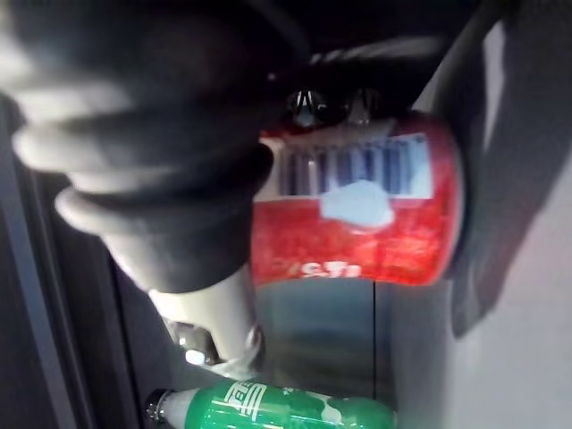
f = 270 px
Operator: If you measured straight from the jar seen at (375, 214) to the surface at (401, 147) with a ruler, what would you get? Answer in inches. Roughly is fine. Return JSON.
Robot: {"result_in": 1}
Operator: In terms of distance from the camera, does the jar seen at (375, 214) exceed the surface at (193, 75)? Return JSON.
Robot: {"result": true}
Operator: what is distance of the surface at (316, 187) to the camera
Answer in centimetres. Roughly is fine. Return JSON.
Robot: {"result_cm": 9}
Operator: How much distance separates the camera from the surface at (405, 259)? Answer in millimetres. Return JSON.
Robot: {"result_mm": 88}
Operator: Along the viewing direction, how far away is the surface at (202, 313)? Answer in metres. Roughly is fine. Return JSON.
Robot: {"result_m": 0.08}
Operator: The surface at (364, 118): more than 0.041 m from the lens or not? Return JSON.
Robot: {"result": true}
